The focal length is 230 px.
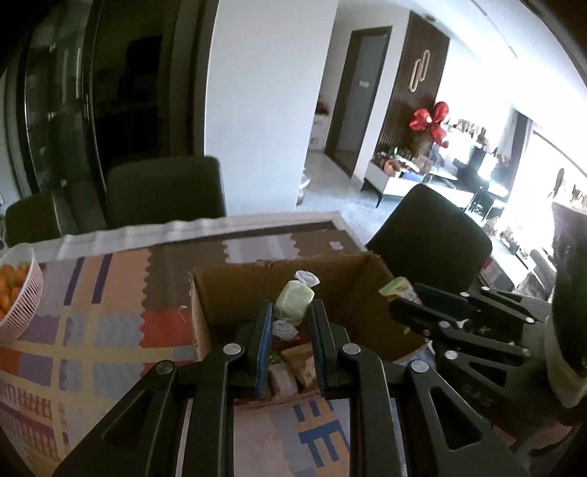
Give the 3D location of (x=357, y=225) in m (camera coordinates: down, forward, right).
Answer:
(-0.223, 1.990, 0.609)

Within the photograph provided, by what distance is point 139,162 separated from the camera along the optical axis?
1.676 feet

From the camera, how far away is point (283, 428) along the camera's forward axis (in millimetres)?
237

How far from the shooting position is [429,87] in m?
1.666

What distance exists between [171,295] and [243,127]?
1.019m

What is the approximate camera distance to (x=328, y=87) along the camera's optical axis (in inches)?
111.51

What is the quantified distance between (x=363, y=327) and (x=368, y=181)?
2330 mm

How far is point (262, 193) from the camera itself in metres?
1.403

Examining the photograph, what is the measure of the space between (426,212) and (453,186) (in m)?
2.696

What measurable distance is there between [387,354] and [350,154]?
3.244 m

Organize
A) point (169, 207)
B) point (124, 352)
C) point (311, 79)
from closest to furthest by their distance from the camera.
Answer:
point (124, 352) → point (169, 207) → point (311, 79)

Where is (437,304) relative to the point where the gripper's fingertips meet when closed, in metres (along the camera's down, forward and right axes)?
(0.007, 0.013, 0.113)

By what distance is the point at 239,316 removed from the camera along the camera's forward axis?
308mm

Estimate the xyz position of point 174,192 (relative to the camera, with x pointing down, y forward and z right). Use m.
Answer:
(-0.162, 0.562, -0.329)

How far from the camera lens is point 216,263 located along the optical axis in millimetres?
435

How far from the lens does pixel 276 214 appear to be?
1.944ft

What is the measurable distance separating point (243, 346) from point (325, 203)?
2178 mm

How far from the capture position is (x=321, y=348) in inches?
3.23

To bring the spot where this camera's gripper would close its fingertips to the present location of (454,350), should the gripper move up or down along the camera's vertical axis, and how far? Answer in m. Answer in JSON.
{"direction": "down", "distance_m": 0.022}

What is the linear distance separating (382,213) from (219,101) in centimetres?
190.3

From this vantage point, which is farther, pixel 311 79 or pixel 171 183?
pixel 311 79

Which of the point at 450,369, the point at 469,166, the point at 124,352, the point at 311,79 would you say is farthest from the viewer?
the point at 469,166

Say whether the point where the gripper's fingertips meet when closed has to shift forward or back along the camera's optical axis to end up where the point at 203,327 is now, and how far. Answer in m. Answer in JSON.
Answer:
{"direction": "forward", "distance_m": 0.112}

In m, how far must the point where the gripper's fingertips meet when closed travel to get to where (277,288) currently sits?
0.154

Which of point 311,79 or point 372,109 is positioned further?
point 372,109

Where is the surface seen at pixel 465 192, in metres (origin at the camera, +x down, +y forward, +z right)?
(-0.830, 2.475, 2.543)

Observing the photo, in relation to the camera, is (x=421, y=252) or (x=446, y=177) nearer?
(x=421, y=252)
